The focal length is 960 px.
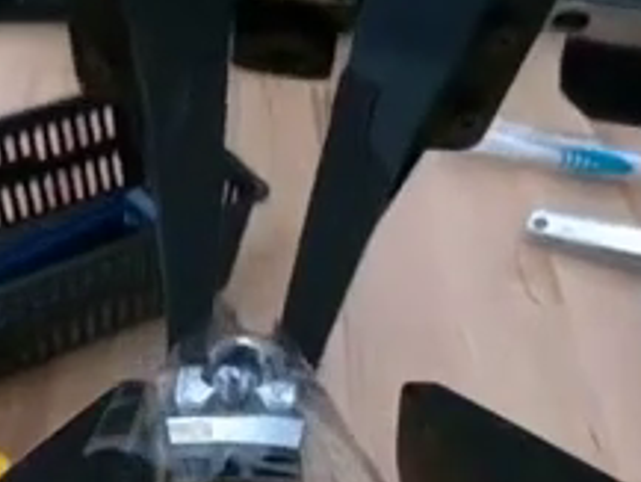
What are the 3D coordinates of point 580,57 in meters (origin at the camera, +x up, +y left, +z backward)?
(0.037, -0.052, -0.205)

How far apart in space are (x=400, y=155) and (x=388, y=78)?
0.013 meters

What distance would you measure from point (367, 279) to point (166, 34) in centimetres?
27.4

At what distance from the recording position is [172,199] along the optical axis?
14.4 cm

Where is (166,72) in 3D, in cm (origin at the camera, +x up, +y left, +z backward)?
(2.6, 2.4, -14.8)

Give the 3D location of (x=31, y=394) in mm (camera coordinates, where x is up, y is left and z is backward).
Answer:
(-58, 110, -350)

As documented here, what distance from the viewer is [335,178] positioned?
14.8cm

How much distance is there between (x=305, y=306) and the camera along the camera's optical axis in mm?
142

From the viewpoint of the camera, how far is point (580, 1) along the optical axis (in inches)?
6.97

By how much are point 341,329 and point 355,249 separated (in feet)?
0.807

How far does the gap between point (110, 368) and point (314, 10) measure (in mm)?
213

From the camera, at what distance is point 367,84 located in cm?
15.1

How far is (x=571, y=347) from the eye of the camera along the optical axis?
389 millimetres

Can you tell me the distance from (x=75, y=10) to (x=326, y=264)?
6.8cm

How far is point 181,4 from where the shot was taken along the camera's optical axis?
0.490ft

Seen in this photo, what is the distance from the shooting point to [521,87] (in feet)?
1.807

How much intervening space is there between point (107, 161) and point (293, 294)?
0.317m

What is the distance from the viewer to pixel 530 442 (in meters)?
0.089
